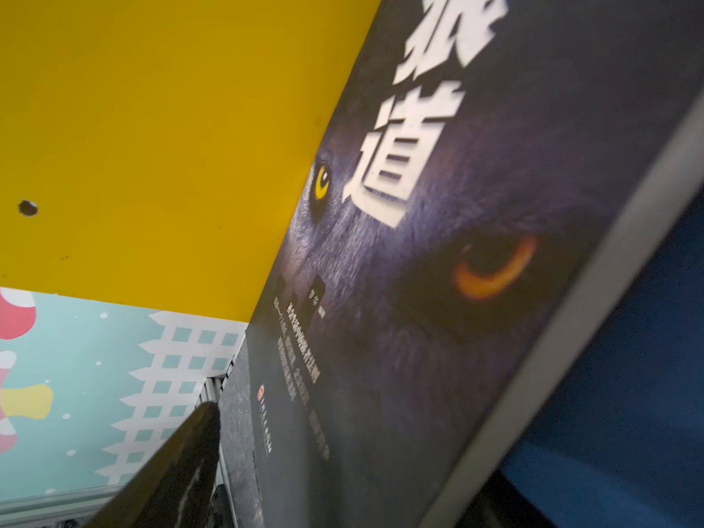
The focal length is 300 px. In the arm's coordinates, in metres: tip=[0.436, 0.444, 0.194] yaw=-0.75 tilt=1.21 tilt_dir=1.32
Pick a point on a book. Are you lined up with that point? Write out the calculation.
Book: at (530, 129)
Spot straight below the gripper: (316, 422)
Error right in the image ≈ 0.079 m
Error up in the image ≈ 0.045 m
Image right, in the arm's axes = (cos(yaw), sin(yaw)) = (cos(-0.75), sin(-0.75)) = (0.732, -0.682)
Image up, in the arm's axes = (-sin(yaw), cos(yaw)) = (0.682, 0.732)
Move = error right × image right + error up × image up = 0.079 × (0.732, -0.682) + 0.045 × (0.682, 0.732) = (0.089, -0.021) m
New position = tip + move = (0.436, 0.444) + (0.089, -0.021) = (0.525, 0.423) m
Length of the move = √(0.089² + (-0.021)²) = 0.091 m
Lined up (within 0.02 m)? 0.091 ≥ 0.02, so no
